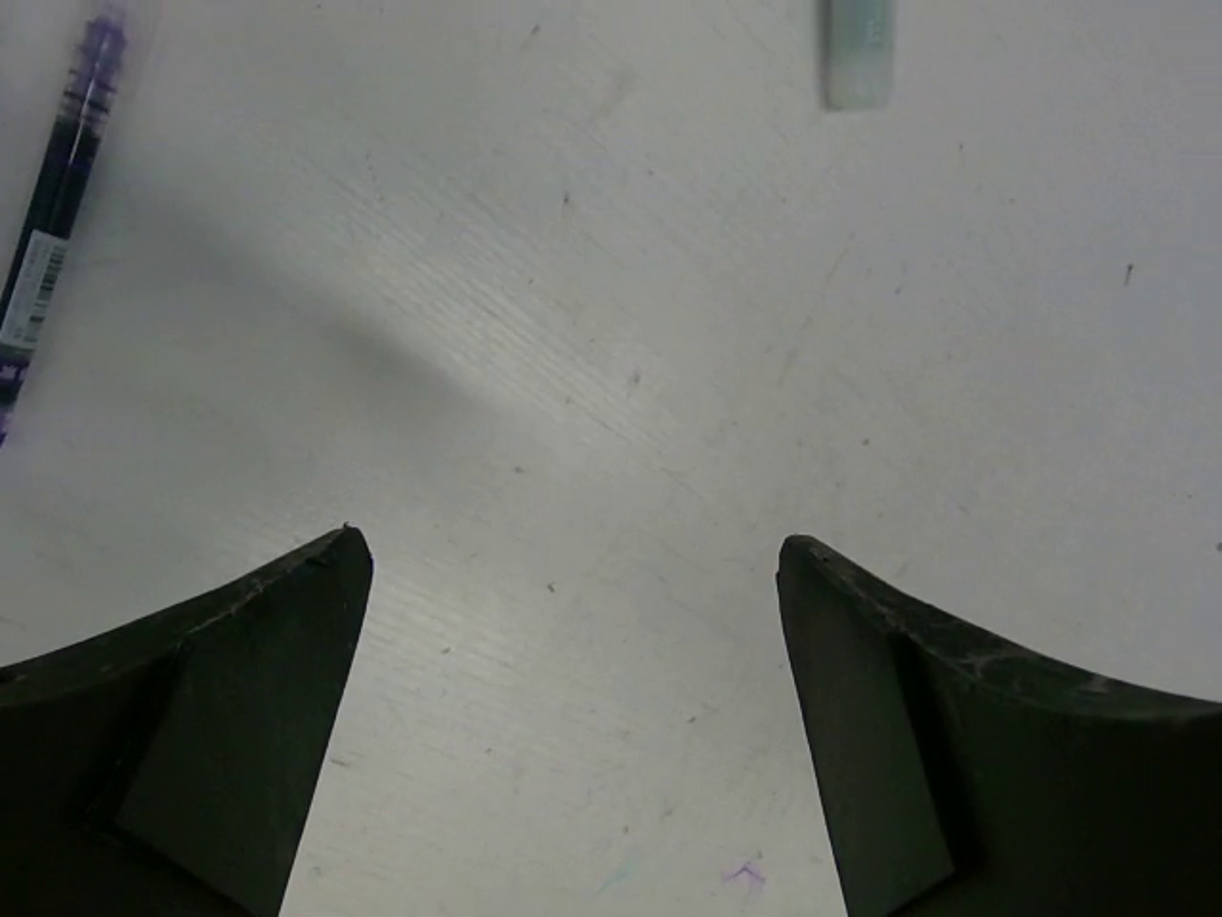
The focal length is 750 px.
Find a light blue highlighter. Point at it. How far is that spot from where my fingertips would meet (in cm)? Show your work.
Where the fingertips would meet: at (569, 550), depth ≈ 14.9 cm
Light blue highlighter: at (867, 77), depth ≈ 25.7 cm
Ahead = object depth − fingertip depth = 25.7 − 14.9 = 10.8 cm
Right of the fingertips ≈ 9.9 cm
Down from the fingertips ≈ -15.1 cm
Distance = √(ahead² + right² + down²) = √(10.8² + 9.9² + (-15.1)²) = 21.0 cm
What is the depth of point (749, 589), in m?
0.31
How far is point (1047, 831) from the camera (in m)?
0.06
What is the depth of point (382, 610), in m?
0.25
